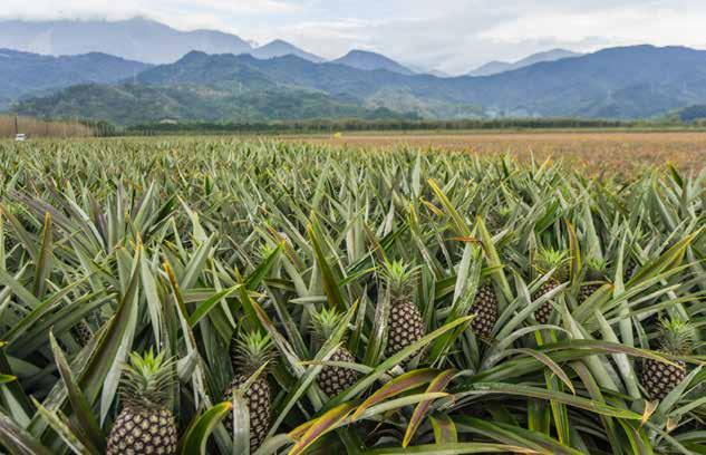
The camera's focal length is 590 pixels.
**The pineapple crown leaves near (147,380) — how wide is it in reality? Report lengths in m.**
0.131 metres

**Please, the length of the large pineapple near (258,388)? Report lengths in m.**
0.259 metres

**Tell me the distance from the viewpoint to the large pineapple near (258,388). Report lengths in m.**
1.304 metres

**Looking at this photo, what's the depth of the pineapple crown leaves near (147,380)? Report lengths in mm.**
1297 millimetres

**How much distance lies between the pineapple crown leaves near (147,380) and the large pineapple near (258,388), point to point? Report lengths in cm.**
24.4 centimetres

